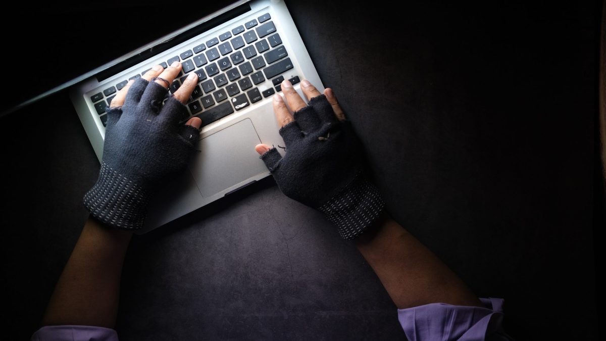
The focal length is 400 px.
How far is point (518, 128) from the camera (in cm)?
57.6
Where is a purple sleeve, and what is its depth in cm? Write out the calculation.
Position in the image: (454, 322)
Edges: (400, 322), (502, 322)
Size in pixels = 502 - 400 = 102 px
Actual size: about 13.3 cm
Distance from the camera = focal length * actual size / size in pixels = 400 * 13.3 / 102 = 52.2 cm
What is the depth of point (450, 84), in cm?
57.1
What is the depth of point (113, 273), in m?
0.570
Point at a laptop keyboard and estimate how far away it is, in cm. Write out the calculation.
Position in the image: (223, 71)
Edges: (97, 112), (287, 51)
Size in pixels = sqrt((287 - 97)^2 + (112 - 51)^2) = 200 px
Actual size: about 26.7 cm
Distance from the camera = focal length * actual size / size in pixels = 400 * 26.7 / 200 = 53.4 cm
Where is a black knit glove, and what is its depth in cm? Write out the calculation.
Position in the image: (139, 154)
Edges: (109, 224), (166, 90)
Size in pixels = sqrt((166 - 109)^2 + (224 - 90)^2) = 146 px
Actual size: about 19.3 cm
Distance from the camera = focal length * actual size / size in pixels = 400 * 19.3 / 146 = 52.9 cm
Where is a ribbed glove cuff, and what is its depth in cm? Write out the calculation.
Position in the image: (117, 200)
Edges: (95, 183), (143, 220)
Size in pixels = sqrt((143 - 95)^2 + (220 - 183)^2) = 61 px
Actual size: about 8.1 cm
Distance from the camera = focal length * actual size / size in pixels = 400 * 8.1 / 61 = 53.1 cm
